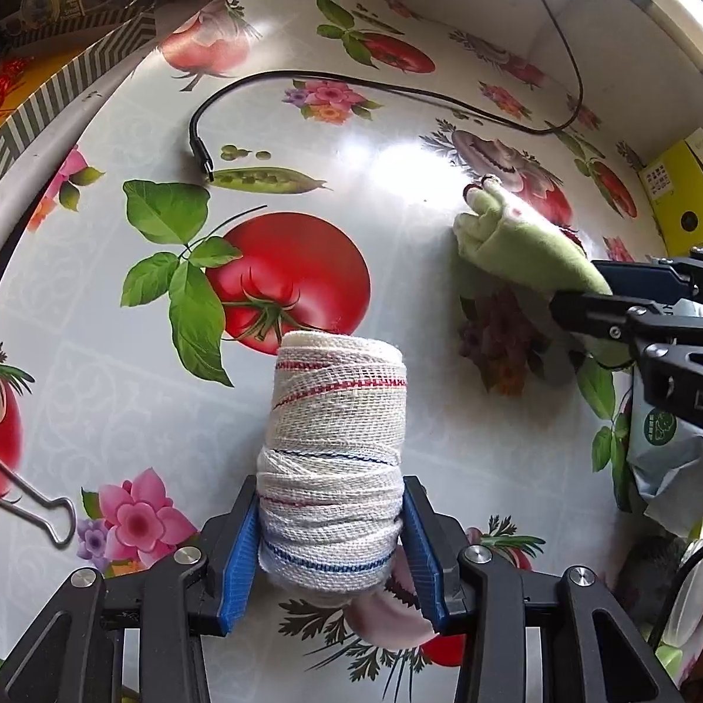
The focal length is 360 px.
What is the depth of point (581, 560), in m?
0.150
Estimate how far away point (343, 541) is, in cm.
9.0
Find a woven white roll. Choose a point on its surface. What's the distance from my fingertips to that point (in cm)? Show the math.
Where the fingertips would meet: pixel (327, 488), depth ≈ 13.1 cm
Woven white roll: pixel (329, 481), depth ≈ 9.2 cm
Ahead = object depth - fingertip depth = 9.2 - 13.1 = -3.9 cm
Right of the fingertips ≈ 0.0 cm
Down from the fingertips ≈ -1.2 cm
Distance = sqrt(ahead^2 + right^2 + down^2) = sqrt((-3.9)^2 + 0.0^2 + (-1.2)^2) = 4.1 cm
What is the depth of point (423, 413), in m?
0.145
